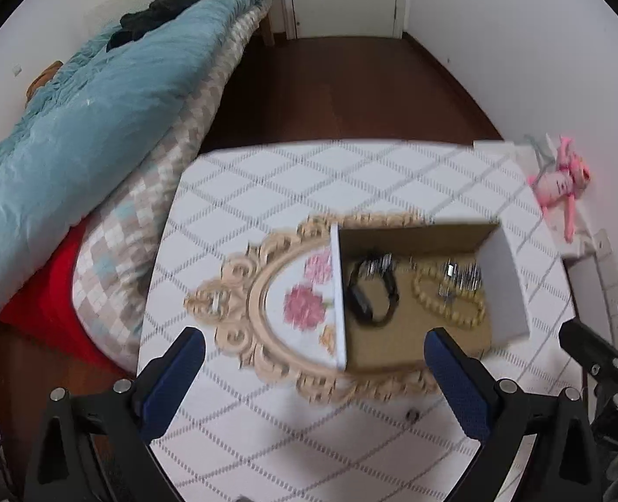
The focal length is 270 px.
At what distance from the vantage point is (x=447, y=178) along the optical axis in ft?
1.100

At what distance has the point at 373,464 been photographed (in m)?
0.193

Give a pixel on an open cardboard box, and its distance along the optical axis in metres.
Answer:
(503, 286), 0.218 metres

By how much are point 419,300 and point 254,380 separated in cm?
18.7

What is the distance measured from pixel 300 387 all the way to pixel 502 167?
1.441 feet

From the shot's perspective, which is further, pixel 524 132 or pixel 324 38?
pixel 324 38

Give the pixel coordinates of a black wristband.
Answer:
(374, 293)

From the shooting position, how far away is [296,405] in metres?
0.227

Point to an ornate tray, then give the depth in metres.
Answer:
(267, 304), 0.276 metres

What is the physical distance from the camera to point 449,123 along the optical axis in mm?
1066

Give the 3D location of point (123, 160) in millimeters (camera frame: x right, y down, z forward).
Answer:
(-281, -136, 317)

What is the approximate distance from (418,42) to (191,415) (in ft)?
7.480

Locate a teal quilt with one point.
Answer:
(84, 130)

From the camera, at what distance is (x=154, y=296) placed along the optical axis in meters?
0.286

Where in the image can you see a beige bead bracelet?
(446, 304)

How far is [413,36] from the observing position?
4.747 feet

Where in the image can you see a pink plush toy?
(559, 182)

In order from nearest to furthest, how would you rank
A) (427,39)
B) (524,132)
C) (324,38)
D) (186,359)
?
(186,359)
(524,132)
(427,39)
(324,38)

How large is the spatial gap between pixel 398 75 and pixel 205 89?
1277 mm

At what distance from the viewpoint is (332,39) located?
1.583 m

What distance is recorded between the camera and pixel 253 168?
36.4 centimetres

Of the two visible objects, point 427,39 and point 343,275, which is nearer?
point 343,275

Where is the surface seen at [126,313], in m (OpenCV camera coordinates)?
(-0.242, 0.083, 0.288)
